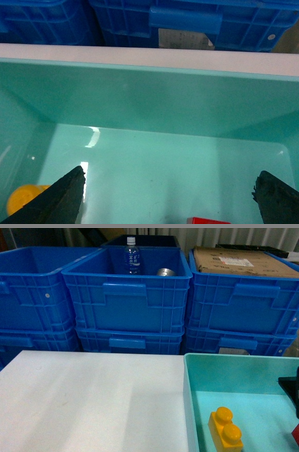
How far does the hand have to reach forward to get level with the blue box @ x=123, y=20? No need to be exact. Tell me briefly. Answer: Close to 0.29 m.
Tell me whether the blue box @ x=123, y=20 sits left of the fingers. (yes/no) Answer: Yes.
